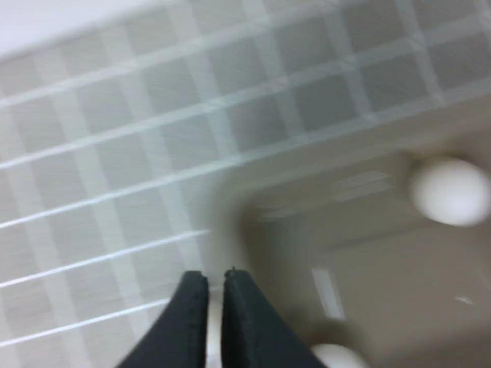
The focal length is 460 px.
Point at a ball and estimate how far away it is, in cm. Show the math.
Location: (454, 193)
Opposite edges: (446, 224), (461, 160)
Span in pixels = √((461 − 446)² + (224 − 160)²) = 66 px
Real span ≈ 4.3 cm
Distance from the camera = focal length × real span ÷ span in pixels = 460 × 4.3 ÷ 66 = 30.0 cm
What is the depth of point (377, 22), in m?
0.31
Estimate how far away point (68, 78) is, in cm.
31.5
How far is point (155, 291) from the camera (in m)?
0.31
